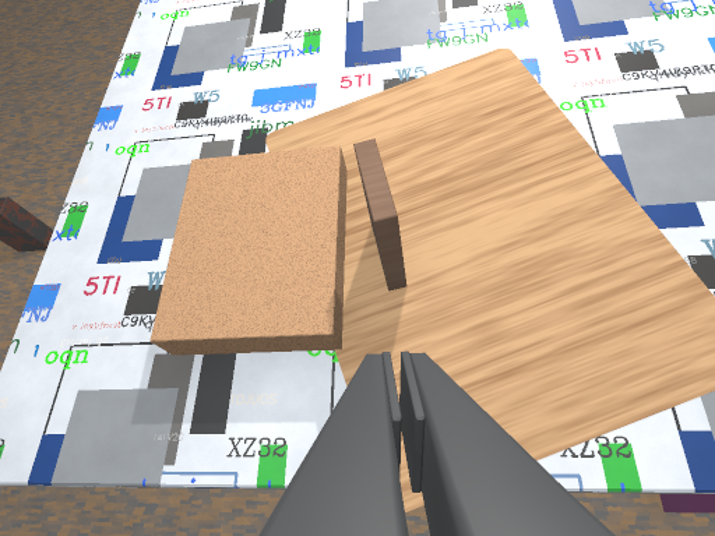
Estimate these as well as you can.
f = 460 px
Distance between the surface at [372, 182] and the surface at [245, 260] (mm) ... 146 mm
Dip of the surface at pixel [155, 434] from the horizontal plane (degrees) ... 0°
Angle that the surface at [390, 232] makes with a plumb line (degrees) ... 0°
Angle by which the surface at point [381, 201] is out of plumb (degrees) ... 90°
